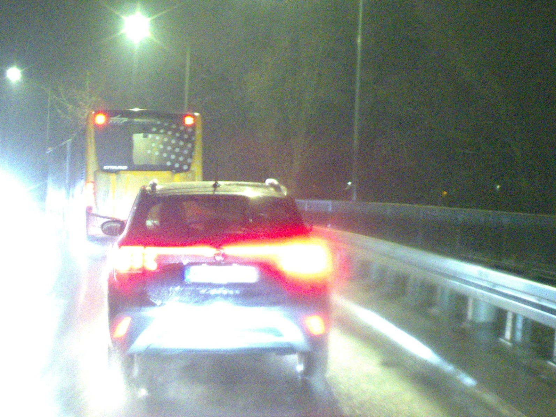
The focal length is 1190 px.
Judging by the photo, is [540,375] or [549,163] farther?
[549,163]

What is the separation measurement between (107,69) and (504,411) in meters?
52.9

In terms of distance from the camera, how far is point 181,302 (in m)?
8.15

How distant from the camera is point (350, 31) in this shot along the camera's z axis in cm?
3944

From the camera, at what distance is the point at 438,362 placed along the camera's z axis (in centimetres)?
1020

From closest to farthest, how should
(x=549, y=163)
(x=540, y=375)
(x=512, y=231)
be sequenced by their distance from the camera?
1. (x=540, y=375)
2. (x=512, y=231)
3. (x=549, y=163)

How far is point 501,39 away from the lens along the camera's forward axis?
1262 inches

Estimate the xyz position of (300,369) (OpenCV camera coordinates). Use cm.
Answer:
(15, 111, 829)

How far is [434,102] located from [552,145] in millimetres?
7397

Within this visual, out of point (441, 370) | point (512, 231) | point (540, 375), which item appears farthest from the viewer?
point (512, 231)

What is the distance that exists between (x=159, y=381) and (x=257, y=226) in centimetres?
125

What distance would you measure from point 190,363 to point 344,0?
31.8m

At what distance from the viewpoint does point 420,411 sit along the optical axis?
25.9 feet

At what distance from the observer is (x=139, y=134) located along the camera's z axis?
2465cm

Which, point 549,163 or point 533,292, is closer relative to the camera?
point 533,292

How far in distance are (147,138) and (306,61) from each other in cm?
1471

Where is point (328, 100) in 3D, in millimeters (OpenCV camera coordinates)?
(1694, -3564, 39682)

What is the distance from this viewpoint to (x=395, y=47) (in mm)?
43368

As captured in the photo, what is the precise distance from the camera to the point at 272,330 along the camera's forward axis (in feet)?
26.8

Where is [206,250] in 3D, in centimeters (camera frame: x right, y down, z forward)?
(-49, 29, 824)

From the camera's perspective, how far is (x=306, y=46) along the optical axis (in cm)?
3849

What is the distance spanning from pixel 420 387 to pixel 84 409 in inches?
95.0

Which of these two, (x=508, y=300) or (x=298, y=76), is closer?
(x=508, y=300)
